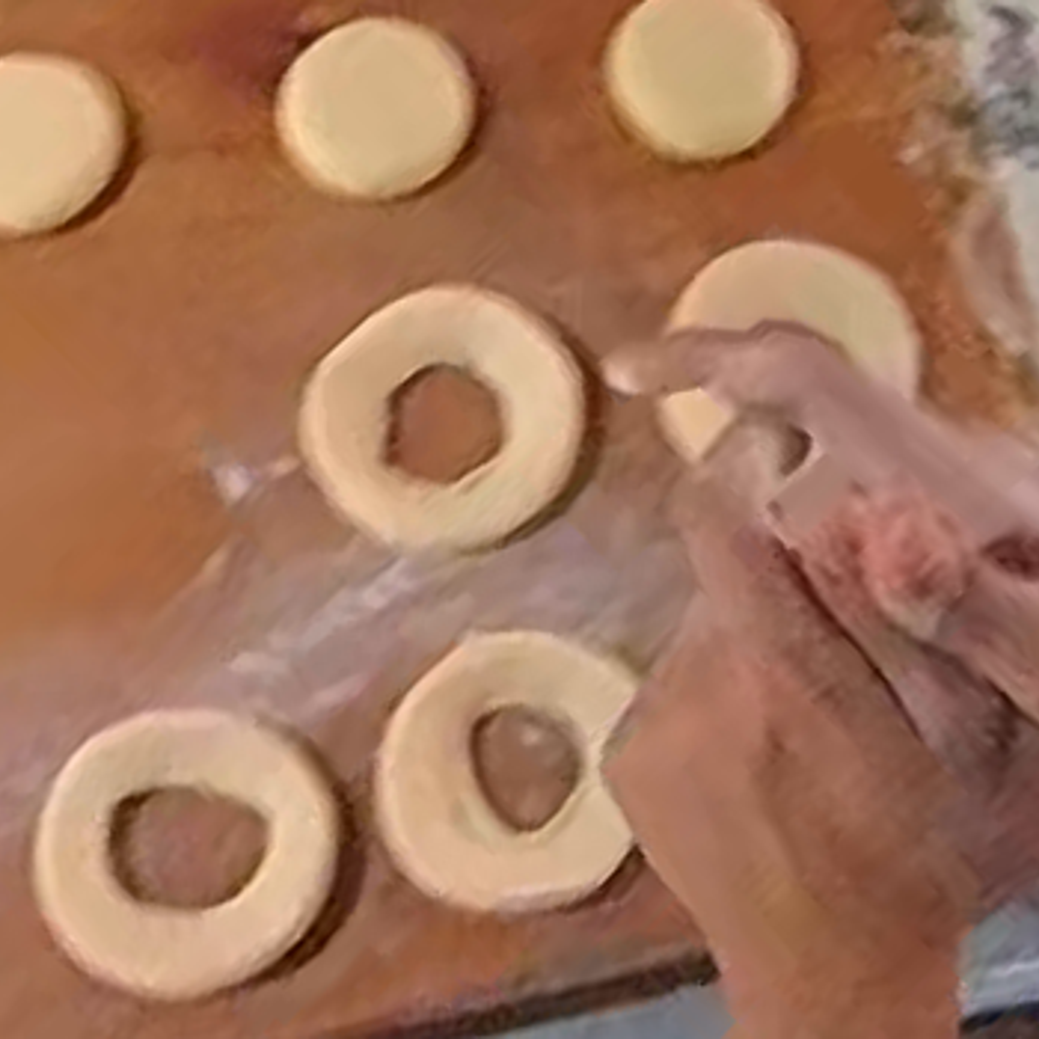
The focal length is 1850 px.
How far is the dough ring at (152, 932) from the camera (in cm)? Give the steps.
Edge pixels: (31, 850), (341, 850)
Actual size ≈ 9.1 cm
Apparent size = 341 − 31 = 310 px
Depth = focal length × actual size ÷ apparent size = 1850 × 9.1 ÷ 310 = 54.3 cm
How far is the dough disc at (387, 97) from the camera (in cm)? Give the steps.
Edge pixels: (273, 108), (477, 108)
Actual size ≈ 6.6 cm
Apparent size = 477 − 273 = 204 px
Depth = focal length × actual size ÷ apparent size = 1850 × 6.6 ÷ 204 = 59.9 cm
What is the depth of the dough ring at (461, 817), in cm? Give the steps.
Edge pixels: (510, 630), (510, 914)
Actual size ≈ 8.4 cm
Apparent size = 914 − 630 = 284 px
Depth = focal length × actual size ÷ apparent size = 1850 × 8.4 ÷ 284 = 54.7 cm
